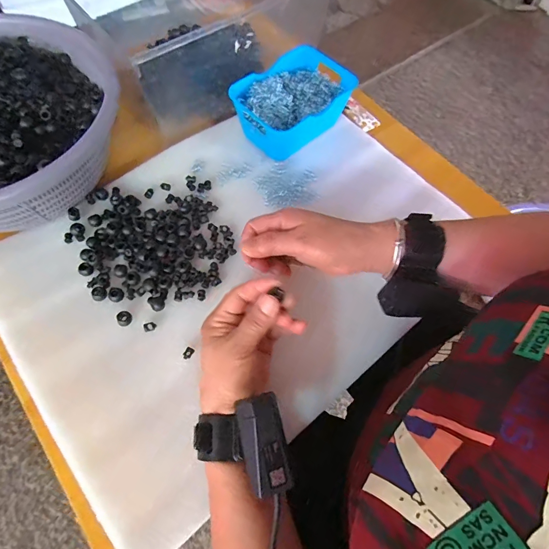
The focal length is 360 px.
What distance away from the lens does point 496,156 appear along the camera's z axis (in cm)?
122.4

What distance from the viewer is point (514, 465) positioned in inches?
6.03

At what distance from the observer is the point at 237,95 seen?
17.94 inches

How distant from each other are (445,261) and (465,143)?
1.093 metres

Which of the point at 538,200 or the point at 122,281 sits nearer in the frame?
the point at 122,281

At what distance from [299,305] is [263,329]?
0.096 meters

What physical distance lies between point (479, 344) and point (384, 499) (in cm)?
10.3

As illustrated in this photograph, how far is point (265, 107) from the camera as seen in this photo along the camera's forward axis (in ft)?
1.518

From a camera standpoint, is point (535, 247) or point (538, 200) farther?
point (538, 200)

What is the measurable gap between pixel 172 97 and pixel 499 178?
110.6cm

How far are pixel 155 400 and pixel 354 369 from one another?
20.2 centimetres

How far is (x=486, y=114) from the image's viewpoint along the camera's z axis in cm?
128.7

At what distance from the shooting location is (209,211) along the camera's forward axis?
442 millimetres

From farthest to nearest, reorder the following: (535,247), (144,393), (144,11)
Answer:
(144,11), (144,393), (535,247)

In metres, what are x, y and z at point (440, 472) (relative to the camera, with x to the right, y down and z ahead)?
(0.080, 0.096, 0.173)

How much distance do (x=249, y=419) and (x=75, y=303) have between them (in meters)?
0.236

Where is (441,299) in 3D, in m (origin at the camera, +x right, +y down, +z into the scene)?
(0.156, 0.023, 0.336)

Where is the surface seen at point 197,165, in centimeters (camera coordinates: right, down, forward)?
(-10.1, -14.3, 47.1)

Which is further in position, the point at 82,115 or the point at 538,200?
the point at 538,200

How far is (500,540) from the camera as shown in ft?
0.469

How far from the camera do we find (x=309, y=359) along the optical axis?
0.382 m

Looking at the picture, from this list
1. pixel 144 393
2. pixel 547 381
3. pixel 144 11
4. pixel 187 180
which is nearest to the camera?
pixel 547 381

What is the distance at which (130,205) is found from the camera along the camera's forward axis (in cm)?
43.7
